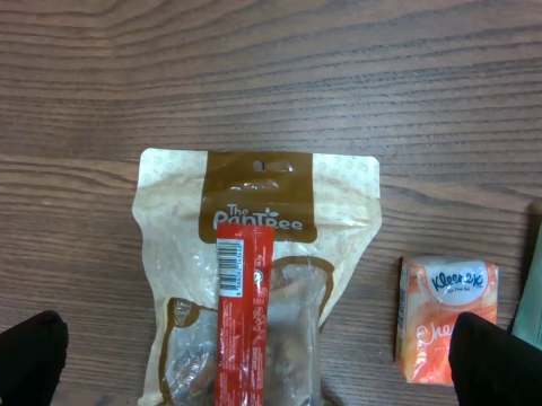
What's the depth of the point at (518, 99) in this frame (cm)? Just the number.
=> 24.4
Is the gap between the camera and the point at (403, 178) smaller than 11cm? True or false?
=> False
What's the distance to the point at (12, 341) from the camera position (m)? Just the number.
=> 0.068
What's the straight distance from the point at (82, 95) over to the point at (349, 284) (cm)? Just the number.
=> 21.8
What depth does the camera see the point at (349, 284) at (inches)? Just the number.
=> 9.7
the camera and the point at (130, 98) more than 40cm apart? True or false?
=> False
